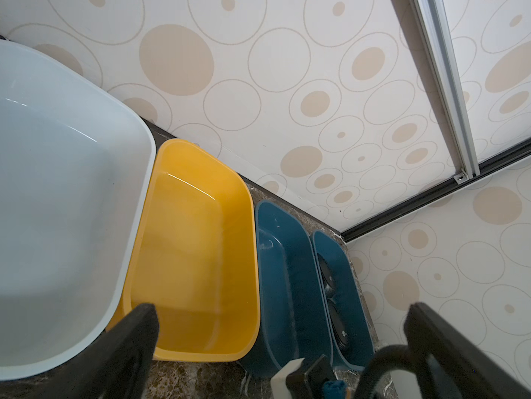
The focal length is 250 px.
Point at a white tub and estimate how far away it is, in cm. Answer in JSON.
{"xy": [39, 153], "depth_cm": 25.8}
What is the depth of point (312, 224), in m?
0.76
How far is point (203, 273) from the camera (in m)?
0.34
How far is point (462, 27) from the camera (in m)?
0.42
